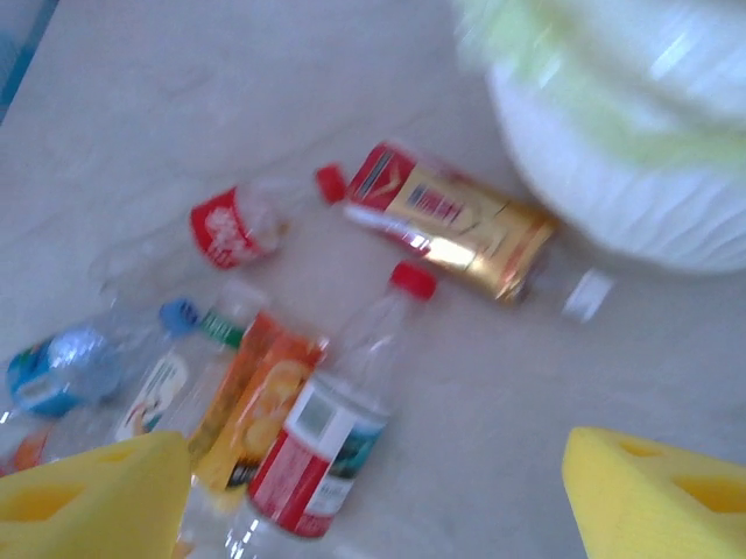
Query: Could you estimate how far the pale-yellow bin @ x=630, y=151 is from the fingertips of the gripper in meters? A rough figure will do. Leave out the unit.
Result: 0.11
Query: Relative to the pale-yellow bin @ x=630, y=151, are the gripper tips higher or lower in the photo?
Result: lower
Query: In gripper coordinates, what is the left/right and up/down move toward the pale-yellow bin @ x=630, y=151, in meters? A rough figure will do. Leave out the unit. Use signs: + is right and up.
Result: [0.08, 0.05]
